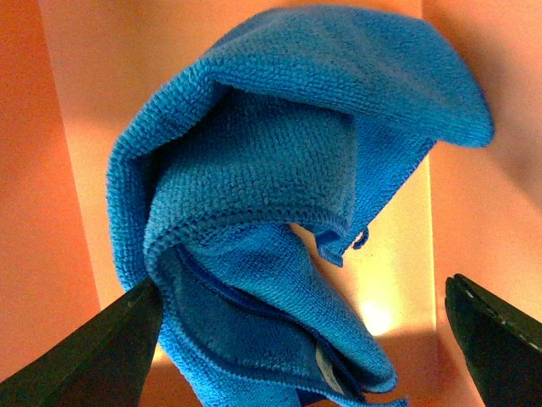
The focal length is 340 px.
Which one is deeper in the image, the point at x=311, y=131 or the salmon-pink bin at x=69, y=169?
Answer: The salmon-pink bin at x=69, y=169
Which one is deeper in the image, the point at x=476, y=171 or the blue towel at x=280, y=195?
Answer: The point at x=476, y=171
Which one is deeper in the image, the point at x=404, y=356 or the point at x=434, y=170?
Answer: The point at x=404, y=356
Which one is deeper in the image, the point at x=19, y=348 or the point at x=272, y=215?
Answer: The point at x=19, y=348
